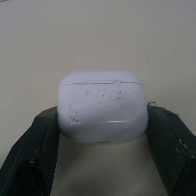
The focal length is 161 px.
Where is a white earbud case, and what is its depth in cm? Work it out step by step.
Pixel: (102, 107)
Edge pixels: (57, 106), (146, 106)
Size in pixels = 146 - 57 = 89 px
Physical size ~ 4.7 cm
Depth = focal length * physical size / size in pixels = 161 * 4.7 / 89 = 8.5 cm
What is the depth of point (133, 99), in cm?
8.4
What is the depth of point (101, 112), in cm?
8.0
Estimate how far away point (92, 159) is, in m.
0.089
